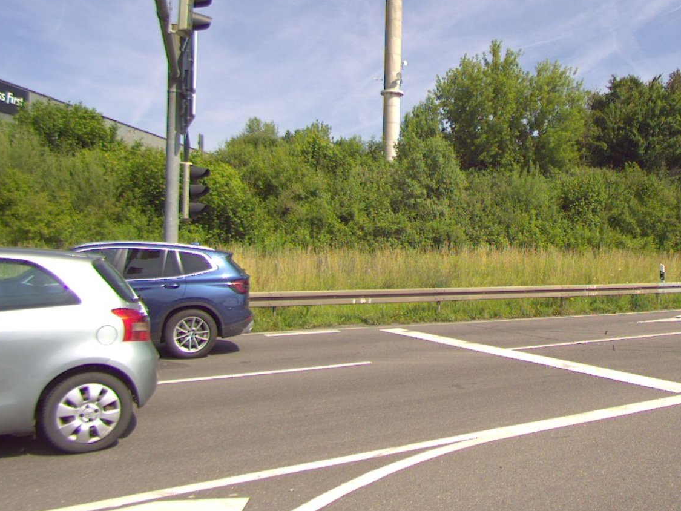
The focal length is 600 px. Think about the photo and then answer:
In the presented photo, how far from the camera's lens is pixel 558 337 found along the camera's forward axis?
10.4m

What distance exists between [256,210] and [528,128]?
22183 millimetres

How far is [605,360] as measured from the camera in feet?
26.4

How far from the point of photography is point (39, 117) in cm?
2971

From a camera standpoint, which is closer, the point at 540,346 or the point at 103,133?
the point at 540,346

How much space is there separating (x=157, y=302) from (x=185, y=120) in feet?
30.8

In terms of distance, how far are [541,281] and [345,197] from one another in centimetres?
1494

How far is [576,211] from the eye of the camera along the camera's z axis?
36.4 metres

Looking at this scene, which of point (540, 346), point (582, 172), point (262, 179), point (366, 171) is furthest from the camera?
point (582, 172)

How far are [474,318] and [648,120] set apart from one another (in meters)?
37.2

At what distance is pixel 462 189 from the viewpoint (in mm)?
37606

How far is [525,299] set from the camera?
16.9 meters

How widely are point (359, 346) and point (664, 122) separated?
42587mm

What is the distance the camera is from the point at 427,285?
58.2ft

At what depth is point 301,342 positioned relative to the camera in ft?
32.6

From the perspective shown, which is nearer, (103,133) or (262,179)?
(103,133)

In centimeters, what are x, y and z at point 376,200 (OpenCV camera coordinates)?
(205, -291, 3293)

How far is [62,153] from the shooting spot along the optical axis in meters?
29.2

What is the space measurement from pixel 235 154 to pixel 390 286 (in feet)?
66.5

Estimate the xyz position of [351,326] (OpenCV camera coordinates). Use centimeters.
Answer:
(26, 141, 1242)

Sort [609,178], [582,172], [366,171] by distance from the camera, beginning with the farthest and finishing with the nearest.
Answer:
1. [582,172]
2. [609,178]
3. [366,171]

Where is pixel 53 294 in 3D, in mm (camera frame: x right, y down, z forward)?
(-2154, 281, 4905)

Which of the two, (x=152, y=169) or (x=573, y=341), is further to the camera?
(x=152, y=169)
